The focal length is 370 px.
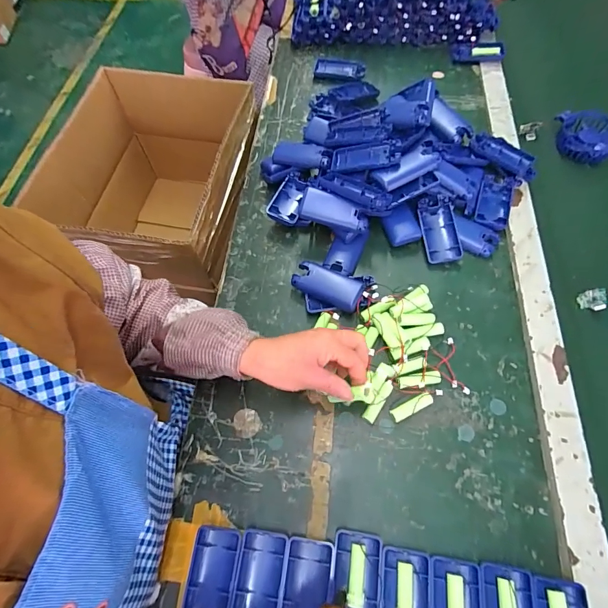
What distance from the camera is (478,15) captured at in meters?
0.69

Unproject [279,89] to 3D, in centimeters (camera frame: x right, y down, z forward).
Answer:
(-4.8, -41.3, 70.9)

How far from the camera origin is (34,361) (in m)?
0.22

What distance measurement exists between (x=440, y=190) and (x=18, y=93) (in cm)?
223.8

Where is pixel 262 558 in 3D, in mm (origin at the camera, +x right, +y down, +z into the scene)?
(-41, 252, 365)

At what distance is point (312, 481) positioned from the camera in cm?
39.8

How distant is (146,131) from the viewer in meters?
0.76

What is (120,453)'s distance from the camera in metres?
0.27

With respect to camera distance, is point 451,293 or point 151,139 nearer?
point 451,293

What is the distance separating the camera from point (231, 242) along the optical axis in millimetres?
548

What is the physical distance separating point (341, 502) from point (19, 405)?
0.31m

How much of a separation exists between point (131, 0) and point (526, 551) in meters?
2.81

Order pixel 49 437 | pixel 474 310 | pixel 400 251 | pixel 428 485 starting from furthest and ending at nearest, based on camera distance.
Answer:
pixel 400 251
pixel 474 310
pixel 428 485
pixel 49 437

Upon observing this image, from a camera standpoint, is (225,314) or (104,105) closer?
(225,314)

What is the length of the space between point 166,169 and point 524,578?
923 millimetres

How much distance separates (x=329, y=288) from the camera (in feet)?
1.56

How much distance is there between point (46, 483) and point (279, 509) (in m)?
0.24

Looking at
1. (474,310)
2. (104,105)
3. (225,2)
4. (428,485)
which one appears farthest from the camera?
(225,2)

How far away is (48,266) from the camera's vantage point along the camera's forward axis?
0.751ft

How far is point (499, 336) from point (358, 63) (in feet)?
1.89

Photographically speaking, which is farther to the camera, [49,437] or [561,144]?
[561,144]

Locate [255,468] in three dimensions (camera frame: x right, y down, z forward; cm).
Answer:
(-5.4, 18.1, 40.6)

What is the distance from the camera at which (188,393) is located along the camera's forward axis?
52.8 centimetres
